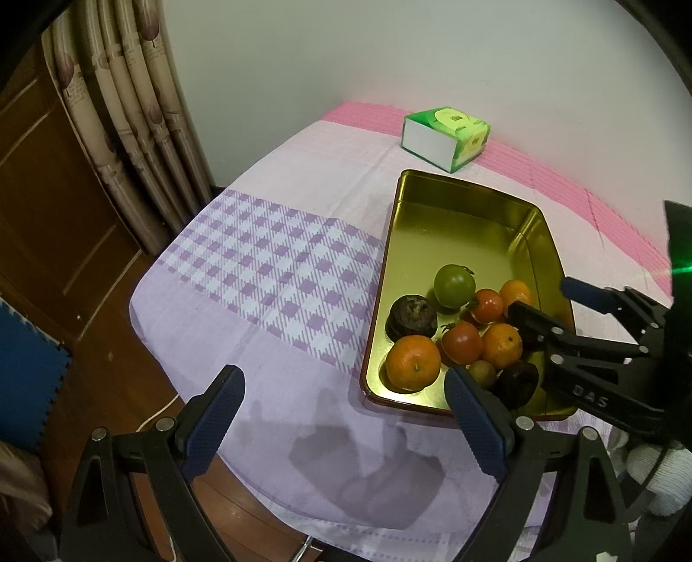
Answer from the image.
farther item, point (235, 205) vs point (260, 415) = point (235, 205)
farther item, point (459, 106) vs point (522, 423) = point (459, 106)
farther item, point (181, 181) vs point (145, 395) = point (181, 181)
line length point (260, 415) to point (145, 395) = 821 millimetres
lens-to-point (158, 169) distance = 714 millimetres
